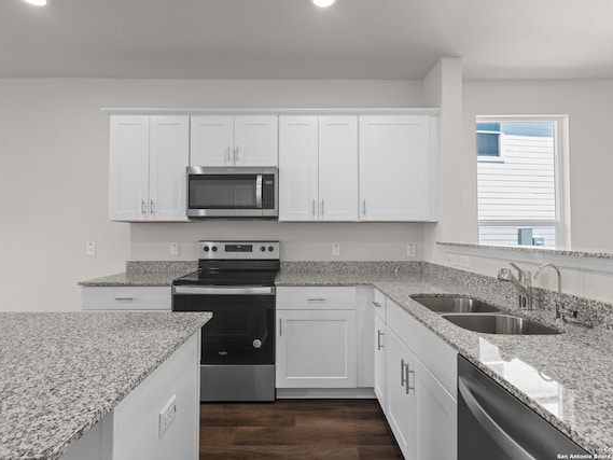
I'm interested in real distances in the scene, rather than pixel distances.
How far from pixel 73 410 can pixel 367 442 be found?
6.13 feet

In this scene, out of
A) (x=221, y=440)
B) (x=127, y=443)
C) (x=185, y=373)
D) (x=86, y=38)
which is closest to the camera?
(x=127, y=443)

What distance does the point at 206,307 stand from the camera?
2.48 meters

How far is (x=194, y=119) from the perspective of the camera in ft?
9.19

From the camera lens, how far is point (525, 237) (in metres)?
3.25

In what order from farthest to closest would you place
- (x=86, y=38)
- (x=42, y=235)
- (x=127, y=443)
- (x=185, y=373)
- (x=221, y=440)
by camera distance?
(x=42, y=235) → (x=86, y=38) → (x=221, y=440) → (x=185, y=373) → (x=127, y=443)

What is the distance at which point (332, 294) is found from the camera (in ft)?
8.31

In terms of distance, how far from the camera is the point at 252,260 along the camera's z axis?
305 centimetres

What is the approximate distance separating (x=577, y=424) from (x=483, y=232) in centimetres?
288

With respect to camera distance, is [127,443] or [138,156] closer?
[127,443]

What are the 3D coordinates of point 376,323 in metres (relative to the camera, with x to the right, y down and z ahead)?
(0.49, 0.65, 2.45)

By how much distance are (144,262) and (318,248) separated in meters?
1.54

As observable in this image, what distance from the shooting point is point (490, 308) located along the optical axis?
5.86 ft

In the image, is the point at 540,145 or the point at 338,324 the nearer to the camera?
the point at 338,324

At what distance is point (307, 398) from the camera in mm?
2568

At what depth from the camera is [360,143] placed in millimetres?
2828

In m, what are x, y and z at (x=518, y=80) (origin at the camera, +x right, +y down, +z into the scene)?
(1.92, -1.36, 3.20)

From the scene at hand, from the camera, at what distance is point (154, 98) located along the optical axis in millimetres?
3140

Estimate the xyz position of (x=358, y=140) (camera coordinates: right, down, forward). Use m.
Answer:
(0.42, -0.72, 2.83)

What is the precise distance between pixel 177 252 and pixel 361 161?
1777 mm

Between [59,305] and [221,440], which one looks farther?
[59,305]

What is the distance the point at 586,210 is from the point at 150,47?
3.90 m

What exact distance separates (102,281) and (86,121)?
1.55m
